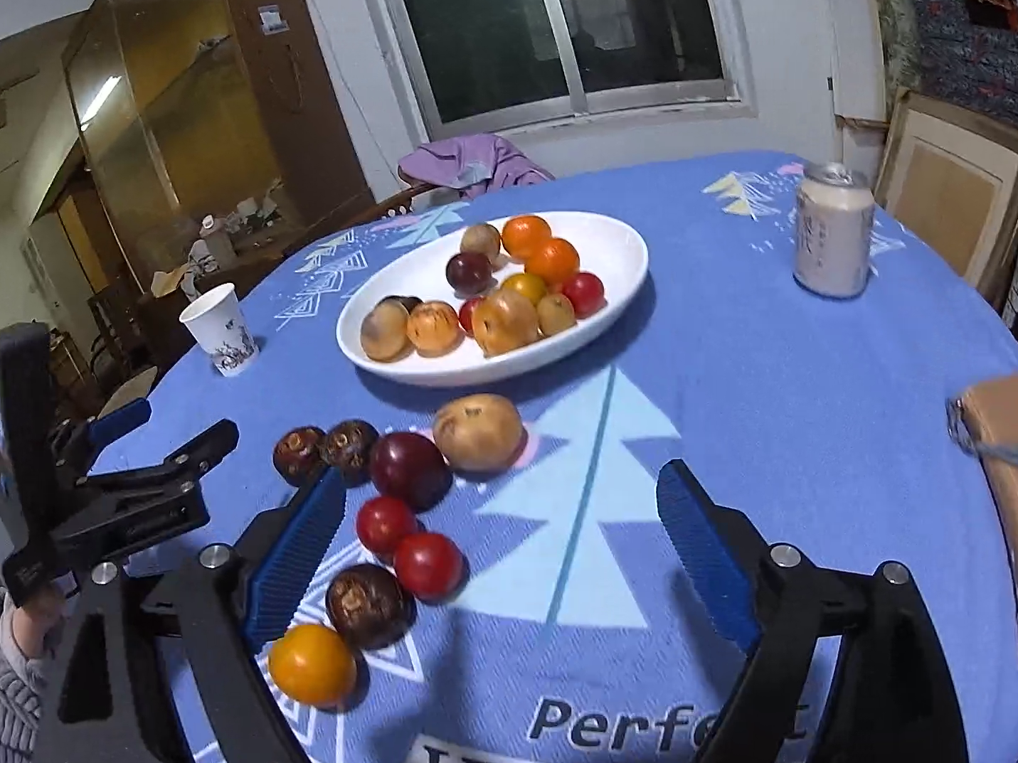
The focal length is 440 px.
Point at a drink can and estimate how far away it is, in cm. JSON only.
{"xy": [833, 230], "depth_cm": 23.2}
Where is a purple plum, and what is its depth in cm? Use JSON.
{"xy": [410, 471], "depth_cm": 20.8}
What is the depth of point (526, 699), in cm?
12.8
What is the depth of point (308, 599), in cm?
18.5
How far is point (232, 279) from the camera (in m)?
1.201
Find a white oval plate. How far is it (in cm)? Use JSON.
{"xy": [614, 247], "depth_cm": 35.8}
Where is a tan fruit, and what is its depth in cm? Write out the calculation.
Pixel: (479, 432)
Edges: (439, 450), (521, 419)
Apparent span = sqrt((521 - 439)^2 + (450 - 419)^2) = 88 px
True span: about 4.5 cm
Depth = focal length * true span / apparent span = 440 * 4.5 / 88 = 22.5 cm
